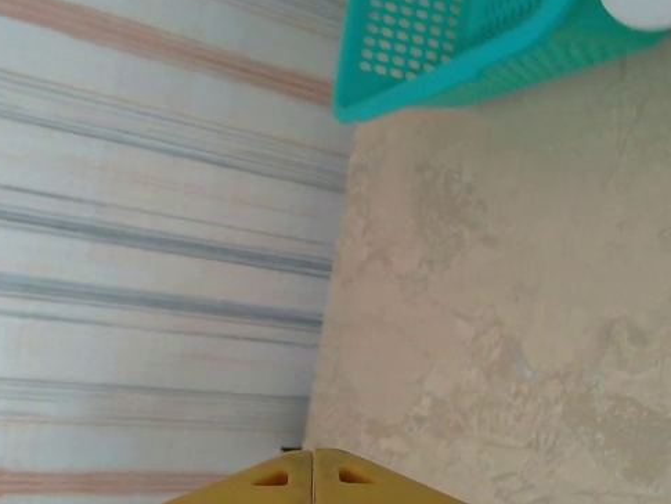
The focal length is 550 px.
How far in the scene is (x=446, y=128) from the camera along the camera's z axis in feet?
1.623

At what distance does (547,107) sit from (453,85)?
0.117 m

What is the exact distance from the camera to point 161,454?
0.659 metres

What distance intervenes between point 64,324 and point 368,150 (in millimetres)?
400

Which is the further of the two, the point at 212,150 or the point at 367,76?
the point at 212,150

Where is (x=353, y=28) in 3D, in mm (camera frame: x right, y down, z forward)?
(14, -184, 458)

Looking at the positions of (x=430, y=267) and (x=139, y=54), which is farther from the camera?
(x=139, y=54)

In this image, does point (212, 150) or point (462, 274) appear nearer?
point (462, 274)

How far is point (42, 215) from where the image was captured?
0.591m

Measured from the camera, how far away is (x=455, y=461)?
0.410m

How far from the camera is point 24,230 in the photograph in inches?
22.98

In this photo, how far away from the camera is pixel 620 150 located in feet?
1.077

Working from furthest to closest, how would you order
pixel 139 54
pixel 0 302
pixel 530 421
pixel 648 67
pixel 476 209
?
pixel 139 54, pixel 0 302, pixel 476 209, pixel 530 421, pixel 648 67

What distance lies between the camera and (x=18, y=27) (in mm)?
572

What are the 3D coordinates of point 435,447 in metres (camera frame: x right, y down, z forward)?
(0.080, 0.158, 0.435)

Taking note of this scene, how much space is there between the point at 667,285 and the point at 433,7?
11.95 inches

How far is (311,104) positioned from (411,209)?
0.265m

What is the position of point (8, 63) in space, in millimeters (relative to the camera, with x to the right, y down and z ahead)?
(-346, -200, 570)

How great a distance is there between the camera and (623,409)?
297 mm

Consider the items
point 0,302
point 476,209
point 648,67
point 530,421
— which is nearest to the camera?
point 648,67

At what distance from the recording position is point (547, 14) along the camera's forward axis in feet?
0.793

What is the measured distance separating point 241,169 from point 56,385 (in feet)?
1.102

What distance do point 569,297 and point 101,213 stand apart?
19.73 inches
